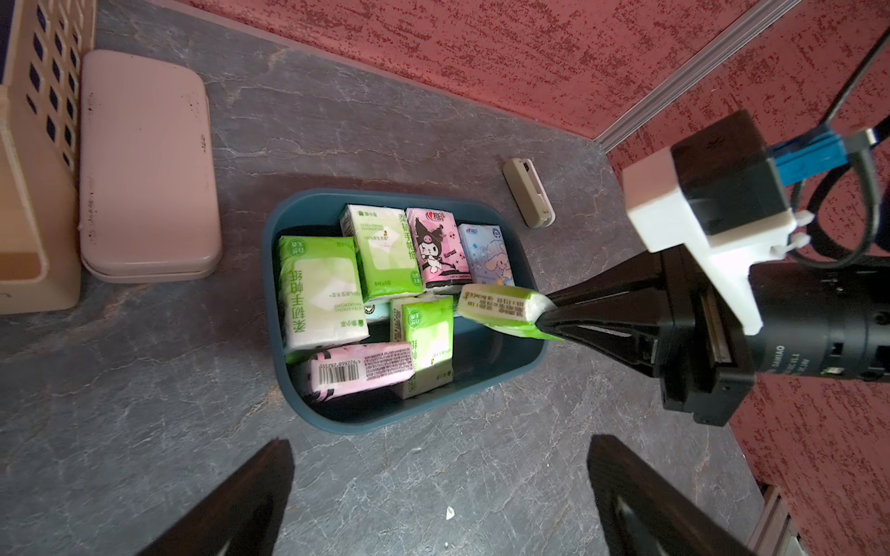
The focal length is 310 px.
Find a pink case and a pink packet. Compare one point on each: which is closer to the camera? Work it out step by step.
Pink case: at (149, 207), depth ≈ 20.5 cm
Pink packet: at (437, 246), depth ≈ 28.0 cm
Compare the depths: 20.5 < 28.0
Closer to the camera: pink case
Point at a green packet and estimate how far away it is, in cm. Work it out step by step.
Location: (505, 307)
Opposite edges: (507, 333), (517, 286)
Size in pixels = √((517 - 507)² + (333 - 286)²) = 48 px
Real size ≈ 3.4 cm
Depth = focal length × real size / size in pixels = 310 × 3.4 / 48 = 22.0 cm
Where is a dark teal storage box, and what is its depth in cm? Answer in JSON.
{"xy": [492, 356], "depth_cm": 32.9}
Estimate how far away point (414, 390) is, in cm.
25.3
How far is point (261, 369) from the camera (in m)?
0.229
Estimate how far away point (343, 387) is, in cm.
20.0
